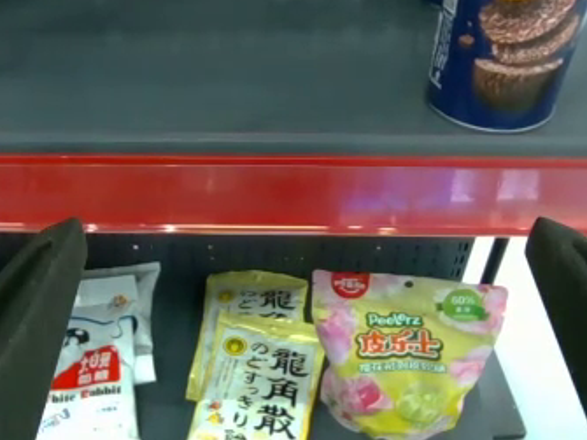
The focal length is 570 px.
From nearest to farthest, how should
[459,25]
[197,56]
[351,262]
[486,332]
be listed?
[459,25] → [197,56] → [486,332] → [351,262]

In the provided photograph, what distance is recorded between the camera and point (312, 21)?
409 mm

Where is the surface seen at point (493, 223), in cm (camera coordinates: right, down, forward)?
(10.3, 0.2, 30.7)

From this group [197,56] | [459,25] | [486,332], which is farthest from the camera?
[486,332]

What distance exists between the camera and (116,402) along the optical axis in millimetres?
620

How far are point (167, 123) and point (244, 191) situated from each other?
0.185 feet

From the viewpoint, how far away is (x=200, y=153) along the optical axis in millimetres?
287

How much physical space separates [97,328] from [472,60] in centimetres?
53.2

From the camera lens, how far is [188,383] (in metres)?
0.678

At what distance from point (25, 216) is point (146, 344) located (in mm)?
415

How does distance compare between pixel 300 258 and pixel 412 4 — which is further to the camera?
pixel 300 258

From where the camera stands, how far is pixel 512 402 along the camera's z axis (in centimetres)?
129.1

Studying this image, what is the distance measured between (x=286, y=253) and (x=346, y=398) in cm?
22.1

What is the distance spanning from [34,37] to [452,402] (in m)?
0.537

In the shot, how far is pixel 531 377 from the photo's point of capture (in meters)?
1.391

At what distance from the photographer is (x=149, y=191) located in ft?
0.947

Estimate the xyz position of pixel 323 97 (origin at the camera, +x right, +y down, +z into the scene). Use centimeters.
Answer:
(1.6, -6.8, 32.7)

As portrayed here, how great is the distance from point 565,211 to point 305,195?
0.135 m

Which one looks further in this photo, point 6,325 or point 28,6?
point 28,6

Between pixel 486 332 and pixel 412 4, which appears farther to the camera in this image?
pixel 486 332

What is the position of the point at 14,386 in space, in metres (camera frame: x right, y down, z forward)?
(-0.044, 0.026, 0.086)

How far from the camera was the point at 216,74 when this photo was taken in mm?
347

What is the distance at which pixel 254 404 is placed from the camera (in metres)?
0.640
